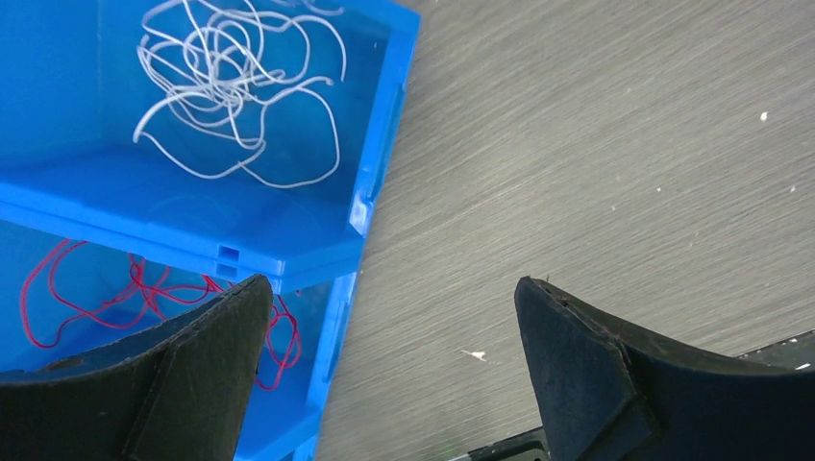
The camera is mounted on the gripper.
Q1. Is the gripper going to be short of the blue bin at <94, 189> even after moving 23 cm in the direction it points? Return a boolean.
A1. False

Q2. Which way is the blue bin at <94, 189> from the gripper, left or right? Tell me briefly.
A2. Left, that's it.

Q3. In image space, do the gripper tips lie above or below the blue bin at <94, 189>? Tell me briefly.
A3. The gripper tips appear below the blue bin at <94, 189> in the picture.

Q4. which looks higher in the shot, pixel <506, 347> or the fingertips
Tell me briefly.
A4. In the shot, the fingertips appear higher than pixel <506, 347>.

